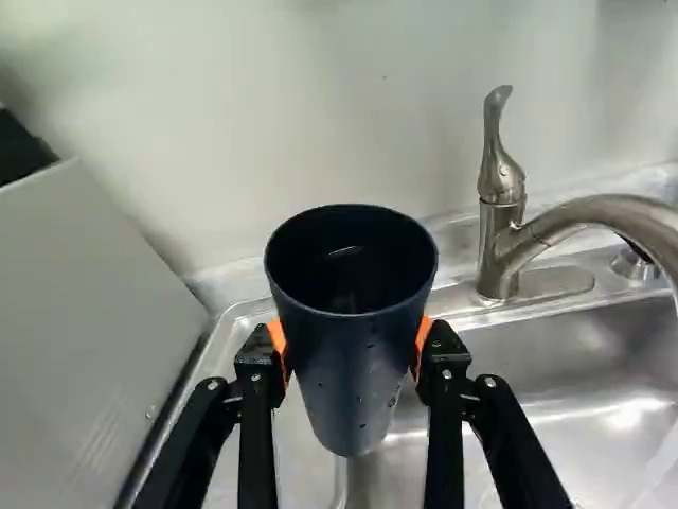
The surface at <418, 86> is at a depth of 31.3 centimetres.
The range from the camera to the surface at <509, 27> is 27.8 centimetres.
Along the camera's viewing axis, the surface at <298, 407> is 31.6 centimetres out.
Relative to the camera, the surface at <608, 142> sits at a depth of 35.2 centimetres.
